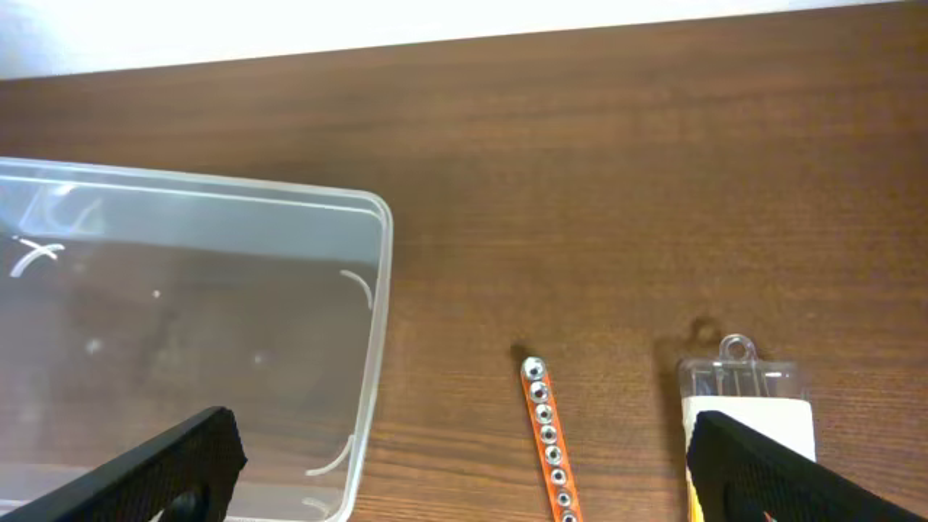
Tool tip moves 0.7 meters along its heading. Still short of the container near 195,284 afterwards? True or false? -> False
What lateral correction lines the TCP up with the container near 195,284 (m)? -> 0.233 meters left
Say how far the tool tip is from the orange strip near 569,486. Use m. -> 0.243 meters
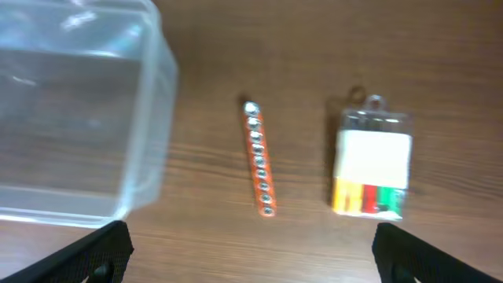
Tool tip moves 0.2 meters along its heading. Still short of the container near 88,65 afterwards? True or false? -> True
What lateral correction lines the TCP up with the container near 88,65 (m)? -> 0.195 meters left
